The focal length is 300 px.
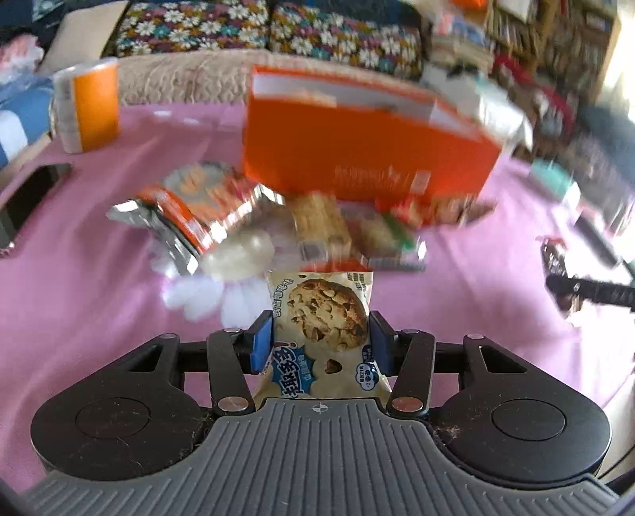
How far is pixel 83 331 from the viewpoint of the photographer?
14.4 centimetres

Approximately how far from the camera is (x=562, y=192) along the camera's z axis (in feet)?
1.692

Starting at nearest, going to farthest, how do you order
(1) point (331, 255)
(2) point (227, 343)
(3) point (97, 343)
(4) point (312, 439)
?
(4) point (312, 439) → (2) point (227, 343) → (3) point (97, 343) → (1) point (331, 255)

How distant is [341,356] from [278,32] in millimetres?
1403

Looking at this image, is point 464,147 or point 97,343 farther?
point 464,147

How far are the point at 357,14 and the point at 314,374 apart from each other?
163.0 cm

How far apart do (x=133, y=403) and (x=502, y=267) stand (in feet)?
1.136

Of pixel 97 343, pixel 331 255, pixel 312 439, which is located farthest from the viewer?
pixel 331 255

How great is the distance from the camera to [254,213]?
23.3 centimetres

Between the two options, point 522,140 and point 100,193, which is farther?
point 522,140

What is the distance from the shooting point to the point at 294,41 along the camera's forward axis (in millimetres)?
1074

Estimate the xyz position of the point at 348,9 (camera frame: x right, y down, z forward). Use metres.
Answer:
(0.124, -1.216, 1.135)

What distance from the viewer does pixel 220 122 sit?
412 millimetres

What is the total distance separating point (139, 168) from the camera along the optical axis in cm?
28.5

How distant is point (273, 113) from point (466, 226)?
25.8cm

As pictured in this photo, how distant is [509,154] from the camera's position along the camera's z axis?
1.116 meters

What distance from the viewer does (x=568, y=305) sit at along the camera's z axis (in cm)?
19.9

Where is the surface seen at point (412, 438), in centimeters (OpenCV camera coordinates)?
(1.8, 3.8, 4.9)

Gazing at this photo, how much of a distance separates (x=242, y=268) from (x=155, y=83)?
2.566 ft

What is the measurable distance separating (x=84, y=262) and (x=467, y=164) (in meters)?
0.391

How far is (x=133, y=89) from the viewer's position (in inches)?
24.92

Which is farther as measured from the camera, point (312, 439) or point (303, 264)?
point (303, 264)

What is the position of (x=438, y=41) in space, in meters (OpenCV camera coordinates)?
(0.604, -1.102, 1.199)
